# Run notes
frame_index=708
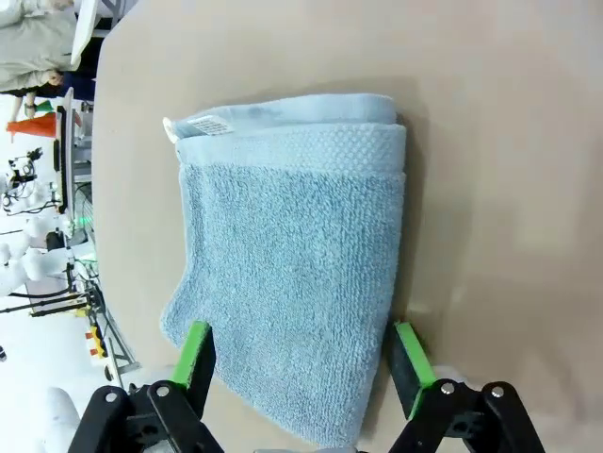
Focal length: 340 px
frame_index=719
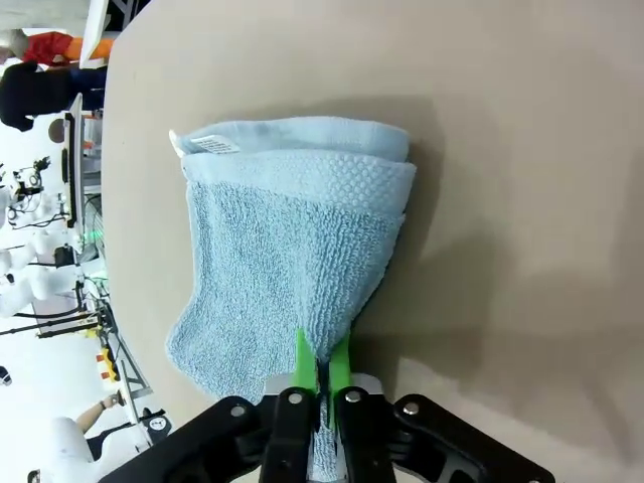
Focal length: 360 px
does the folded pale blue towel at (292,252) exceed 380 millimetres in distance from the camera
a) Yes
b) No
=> b
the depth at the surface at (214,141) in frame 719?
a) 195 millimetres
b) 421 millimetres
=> a
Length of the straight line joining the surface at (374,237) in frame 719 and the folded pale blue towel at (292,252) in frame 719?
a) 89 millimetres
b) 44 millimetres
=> b
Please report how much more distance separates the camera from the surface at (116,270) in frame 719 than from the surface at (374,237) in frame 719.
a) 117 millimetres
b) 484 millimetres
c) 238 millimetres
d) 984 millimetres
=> b
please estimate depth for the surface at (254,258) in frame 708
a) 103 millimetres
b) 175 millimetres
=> b
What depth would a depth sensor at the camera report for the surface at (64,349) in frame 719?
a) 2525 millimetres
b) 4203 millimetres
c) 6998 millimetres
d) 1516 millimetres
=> a
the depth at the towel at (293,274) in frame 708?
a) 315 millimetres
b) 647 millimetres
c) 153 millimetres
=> c
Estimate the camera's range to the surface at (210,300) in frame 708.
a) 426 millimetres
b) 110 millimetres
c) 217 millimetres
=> c
